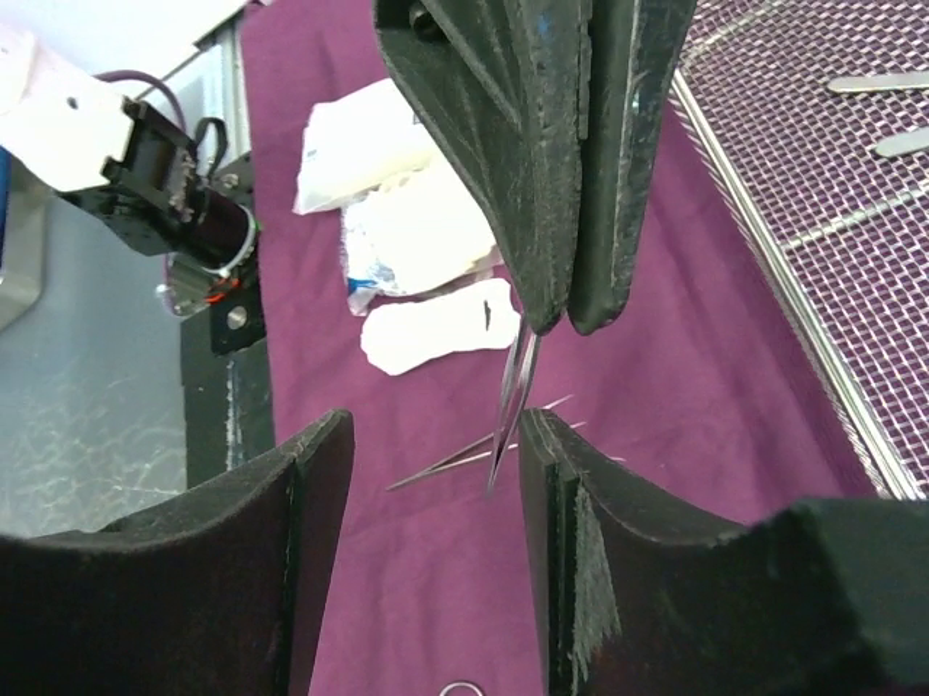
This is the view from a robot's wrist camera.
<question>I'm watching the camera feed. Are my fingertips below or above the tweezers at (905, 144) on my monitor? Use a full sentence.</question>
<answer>The fingertips appear below the tweezers at (905, 144) in the picture.</answer>
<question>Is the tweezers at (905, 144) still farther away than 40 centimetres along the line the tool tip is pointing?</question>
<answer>no</answer>
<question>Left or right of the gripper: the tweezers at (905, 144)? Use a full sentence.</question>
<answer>Compared with the jaws, the tweezers at (905, 144) is off to the right.</answer>
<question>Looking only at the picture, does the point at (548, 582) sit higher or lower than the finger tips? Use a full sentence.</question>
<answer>In the picture, the point at (548, 582) appears lower than the finger tips.</answer>
